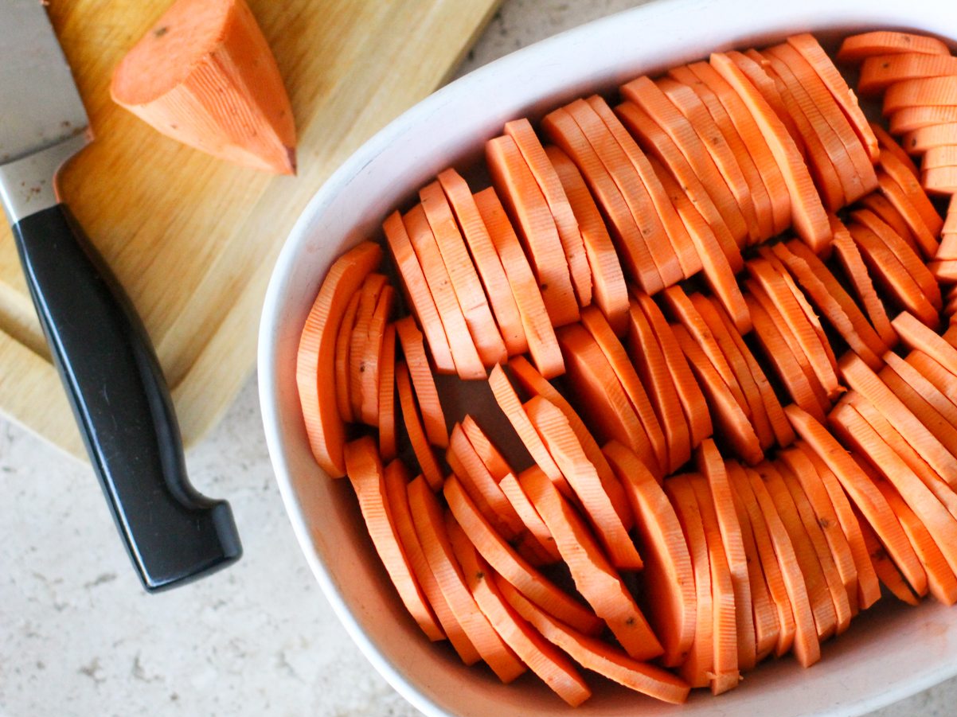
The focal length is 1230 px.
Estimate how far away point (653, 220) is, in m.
0.354
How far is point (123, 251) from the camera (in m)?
0.383
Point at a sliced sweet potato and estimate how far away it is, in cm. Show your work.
Location: (322, 356)
Opposite edges: (316, 462), (346, 252)
Span in the image = √((346 - 316)² + (462 - 252)²) = 212 px
Physical span ≈ 6.0 cm
Distance = focal length · physical span / span in the image = 1230 · 6.0 / 212 = 34.8 cm
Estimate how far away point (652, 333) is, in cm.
35.7
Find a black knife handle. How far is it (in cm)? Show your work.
Location: (120, 405)
Opposite edges: (39, 213), (195, 577)
Span in the image = √((195 - 39)² + (577 - 213)²) = 396 px
Physical span ≈ 11.5 cm
Distance = focal length · physical span / span in the image = 1230 · 11.5 / 396 = 35.7 cm
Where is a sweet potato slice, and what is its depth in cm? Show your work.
Location: (730, 546)
Opposite edges: (708, 439), (751, 667)
Span in the image = √((751 - 708)² + (667 - 439)²) = 232 px
Physical span ≈ 6.4 cm
Distance = focal length · physical span / span in the image = 1230 · 6.4 / 232 = 33.9 cm
